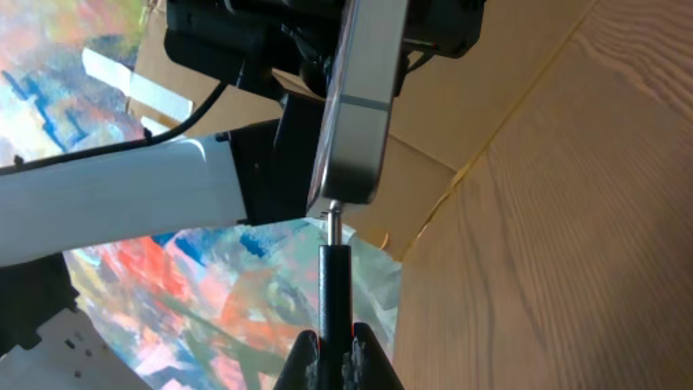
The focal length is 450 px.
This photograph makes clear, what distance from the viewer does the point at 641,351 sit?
0.269 m

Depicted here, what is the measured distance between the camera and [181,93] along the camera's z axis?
77.9 centimetres

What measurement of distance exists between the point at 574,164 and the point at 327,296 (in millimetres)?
426

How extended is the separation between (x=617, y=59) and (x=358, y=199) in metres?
0.510

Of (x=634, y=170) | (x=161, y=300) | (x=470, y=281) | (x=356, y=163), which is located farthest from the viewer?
(x=161, y=300)

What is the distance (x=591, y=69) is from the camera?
517 millimetres

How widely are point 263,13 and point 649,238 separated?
0.290m

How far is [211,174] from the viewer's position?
26.3 centimetres

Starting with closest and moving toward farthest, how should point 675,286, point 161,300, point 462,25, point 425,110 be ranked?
point 462,25, point 675,286, point 425,110, point 161,300

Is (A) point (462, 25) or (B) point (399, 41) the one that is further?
(A) point (462, 25)

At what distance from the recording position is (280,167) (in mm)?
251

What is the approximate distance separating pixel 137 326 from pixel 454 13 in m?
1.190

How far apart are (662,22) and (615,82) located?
0.204 feet

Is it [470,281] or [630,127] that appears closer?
[630,127]

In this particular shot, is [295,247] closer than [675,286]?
No

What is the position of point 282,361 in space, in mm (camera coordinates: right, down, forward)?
(-158, 407, 1071)

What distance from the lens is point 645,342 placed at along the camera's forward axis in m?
0.270

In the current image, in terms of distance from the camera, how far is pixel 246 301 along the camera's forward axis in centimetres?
100.4

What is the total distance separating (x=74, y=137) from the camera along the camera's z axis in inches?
34.70

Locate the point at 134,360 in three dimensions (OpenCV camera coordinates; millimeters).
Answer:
(-582, 454, 1178)

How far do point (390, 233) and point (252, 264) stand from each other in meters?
0.320

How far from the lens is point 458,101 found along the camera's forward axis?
0.701 m

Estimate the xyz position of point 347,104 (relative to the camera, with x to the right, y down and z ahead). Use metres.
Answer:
(0.000, -0.013, 0.065)
